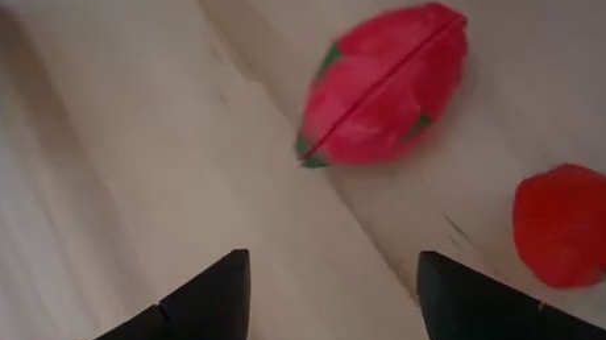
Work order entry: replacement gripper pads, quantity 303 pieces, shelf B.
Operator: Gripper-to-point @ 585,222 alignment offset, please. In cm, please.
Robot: 7.6 cm to the right / 0.6 cm up
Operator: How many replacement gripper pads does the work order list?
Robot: The work order lists 303 pieces.
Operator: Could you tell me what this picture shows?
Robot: Two black gripper fingers point toward a pale wooden surface holding a pinkish-red object with green patches and a rounded red object.
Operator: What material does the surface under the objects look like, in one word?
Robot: Wood
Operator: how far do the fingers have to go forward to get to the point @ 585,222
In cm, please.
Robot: 2.0 cm
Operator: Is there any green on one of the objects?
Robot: Yes, one of the objects has green patches.
